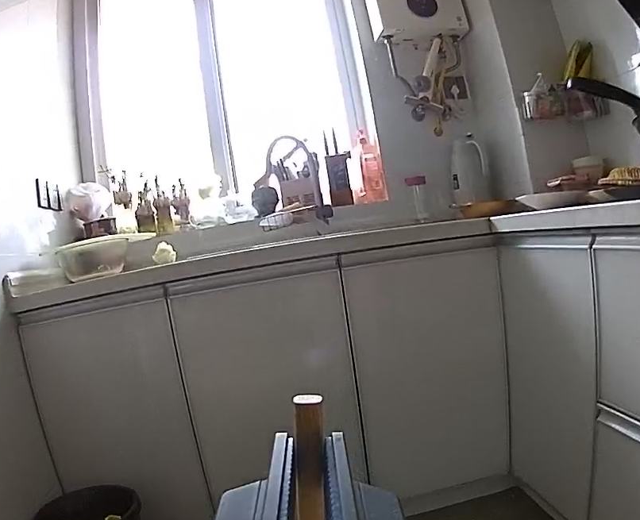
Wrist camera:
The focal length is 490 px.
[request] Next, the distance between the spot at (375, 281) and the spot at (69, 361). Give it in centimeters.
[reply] Around 77.1 cm
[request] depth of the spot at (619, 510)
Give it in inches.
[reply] Around 28.3 in
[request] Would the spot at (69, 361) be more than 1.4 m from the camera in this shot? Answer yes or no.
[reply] No
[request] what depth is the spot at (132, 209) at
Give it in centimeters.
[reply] Around 165.9 cm
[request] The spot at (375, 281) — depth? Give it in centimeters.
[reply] Around 115.6 cm
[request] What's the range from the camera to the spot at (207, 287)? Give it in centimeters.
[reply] Around 110.7 cm
